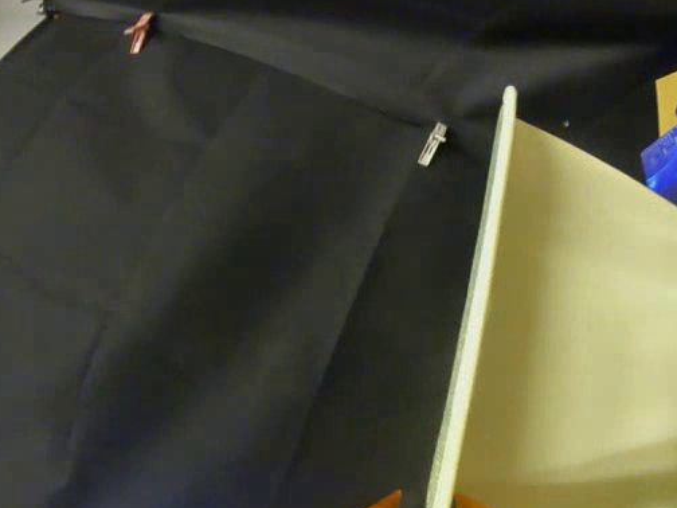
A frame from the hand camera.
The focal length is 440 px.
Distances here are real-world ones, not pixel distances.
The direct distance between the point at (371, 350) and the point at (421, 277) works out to 183 mm.
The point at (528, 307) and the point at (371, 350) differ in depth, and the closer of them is the point at (528, 307).
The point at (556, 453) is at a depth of 148 mm.
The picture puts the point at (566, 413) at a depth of 154 mm.
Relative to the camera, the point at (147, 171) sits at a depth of 796 mm.
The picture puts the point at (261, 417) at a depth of 734 mm.
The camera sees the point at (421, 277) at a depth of 822 mm.
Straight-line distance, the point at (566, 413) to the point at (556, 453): 21 mm.
